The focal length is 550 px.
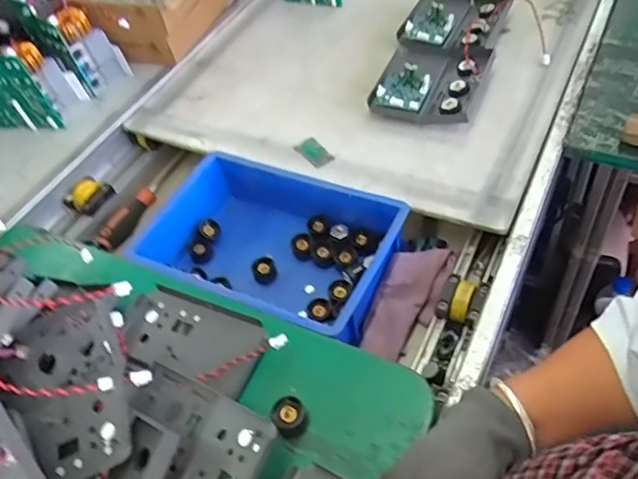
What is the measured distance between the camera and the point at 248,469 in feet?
1.443

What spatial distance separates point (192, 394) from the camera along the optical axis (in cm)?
49.8

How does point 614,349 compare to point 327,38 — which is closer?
point 614,349

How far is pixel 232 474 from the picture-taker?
1.458ft

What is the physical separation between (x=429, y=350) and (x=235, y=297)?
0.220m

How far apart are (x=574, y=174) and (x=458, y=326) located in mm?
344

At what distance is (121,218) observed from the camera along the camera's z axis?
31.42 inches

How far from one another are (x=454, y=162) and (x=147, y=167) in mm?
464

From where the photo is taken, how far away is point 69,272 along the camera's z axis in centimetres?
64.0

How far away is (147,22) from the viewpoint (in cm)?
86.2

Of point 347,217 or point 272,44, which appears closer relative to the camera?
point 347,217

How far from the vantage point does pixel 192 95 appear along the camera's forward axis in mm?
877

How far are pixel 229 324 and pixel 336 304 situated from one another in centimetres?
14.6

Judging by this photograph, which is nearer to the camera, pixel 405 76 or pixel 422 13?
pixel 405 76

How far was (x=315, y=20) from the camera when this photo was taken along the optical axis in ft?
3.157

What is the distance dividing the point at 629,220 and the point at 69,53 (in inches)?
42.72

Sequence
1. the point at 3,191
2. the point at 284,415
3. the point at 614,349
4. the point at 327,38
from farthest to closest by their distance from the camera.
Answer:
the point at 327,38, the point at 3,191, the point at 284,415, the point at 614,349

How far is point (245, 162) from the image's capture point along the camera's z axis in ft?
2.471

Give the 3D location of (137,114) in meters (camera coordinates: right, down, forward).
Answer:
(-0.277, -0.191, 0.861)

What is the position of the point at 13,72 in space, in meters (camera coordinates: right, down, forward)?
(-0.423, -0.232, 0.795)

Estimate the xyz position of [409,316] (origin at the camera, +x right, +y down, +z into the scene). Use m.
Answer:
(0.107, 0.091, 0.641)

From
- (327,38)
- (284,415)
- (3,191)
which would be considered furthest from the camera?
(327,38)

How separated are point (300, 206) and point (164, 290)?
0.747 ft
